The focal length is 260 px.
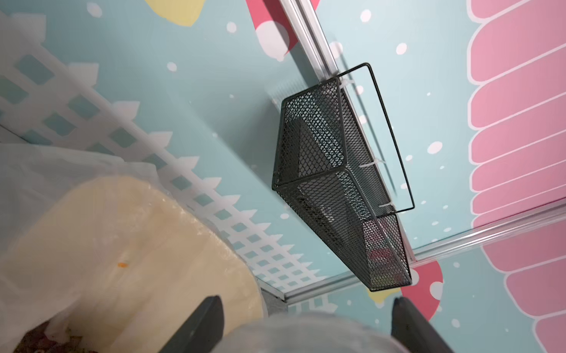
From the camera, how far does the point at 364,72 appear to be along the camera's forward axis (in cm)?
37.8

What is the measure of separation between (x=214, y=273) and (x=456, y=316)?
702mm

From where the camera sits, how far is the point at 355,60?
0.365 meters

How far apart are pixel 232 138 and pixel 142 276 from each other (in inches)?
9.52

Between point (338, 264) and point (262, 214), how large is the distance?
36.0 cm

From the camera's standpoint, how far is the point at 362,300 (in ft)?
2.654

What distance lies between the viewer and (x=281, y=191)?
27.3 centimetres

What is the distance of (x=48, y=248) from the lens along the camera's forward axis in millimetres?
134

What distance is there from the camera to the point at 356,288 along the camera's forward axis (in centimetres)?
83.9

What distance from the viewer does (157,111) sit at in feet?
1.321

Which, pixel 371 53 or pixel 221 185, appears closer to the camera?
pixel 371 53

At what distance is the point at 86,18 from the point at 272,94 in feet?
0.762

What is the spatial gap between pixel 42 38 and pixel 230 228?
440 millimetres

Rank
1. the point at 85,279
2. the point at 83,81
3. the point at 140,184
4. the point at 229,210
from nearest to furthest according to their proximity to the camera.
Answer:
the point at 85,279 < the point at 140,184 < the point at 83,81 < the point at 229,210

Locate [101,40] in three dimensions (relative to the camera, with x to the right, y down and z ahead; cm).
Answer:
(-21.7, -15.5, 32.6)

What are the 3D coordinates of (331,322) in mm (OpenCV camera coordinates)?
(17, 47, 89)

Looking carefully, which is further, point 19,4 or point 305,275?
point 305,275

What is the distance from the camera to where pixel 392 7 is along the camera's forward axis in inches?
12.50

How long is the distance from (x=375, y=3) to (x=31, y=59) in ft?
1.421

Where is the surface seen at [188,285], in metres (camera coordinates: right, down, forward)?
(-0.094, 0.103, 0.273)

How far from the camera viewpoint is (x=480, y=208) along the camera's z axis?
64.8 centimetres

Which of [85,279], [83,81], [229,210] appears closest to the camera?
[85,279]

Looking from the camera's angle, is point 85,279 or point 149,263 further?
point 149,263
